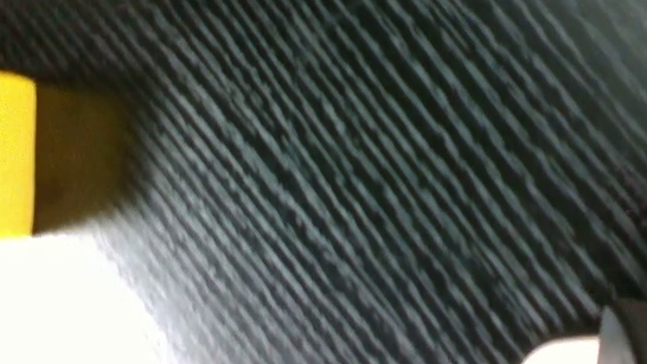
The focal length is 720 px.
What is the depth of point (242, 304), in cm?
15.1
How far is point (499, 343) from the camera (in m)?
0.142
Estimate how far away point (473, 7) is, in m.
0.147
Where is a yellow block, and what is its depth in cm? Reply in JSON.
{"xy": [11, 93], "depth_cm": 15.5}
